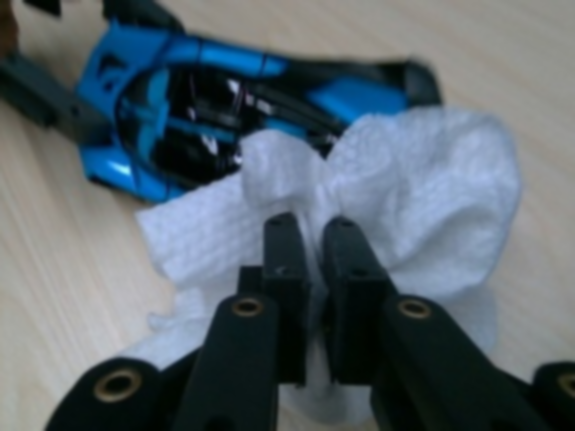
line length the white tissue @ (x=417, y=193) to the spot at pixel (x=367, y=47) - 0.14 m
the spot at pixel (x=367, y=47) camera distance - 0.22 m
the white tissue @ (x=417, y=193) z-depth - 0.11 m
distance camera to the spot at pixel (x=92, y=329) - 0.14 m
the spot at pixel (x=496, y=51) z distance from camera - 0.21 m
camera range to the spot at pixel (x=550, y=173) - 0.16 m
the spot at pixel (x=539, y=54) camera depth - 0.20 m
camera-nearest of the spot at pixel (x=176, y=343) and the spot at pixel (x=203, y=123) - The spot at pixel (x=176, y=343)
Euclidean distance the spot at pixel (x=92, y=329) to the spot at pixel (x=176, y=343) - 0.07 m
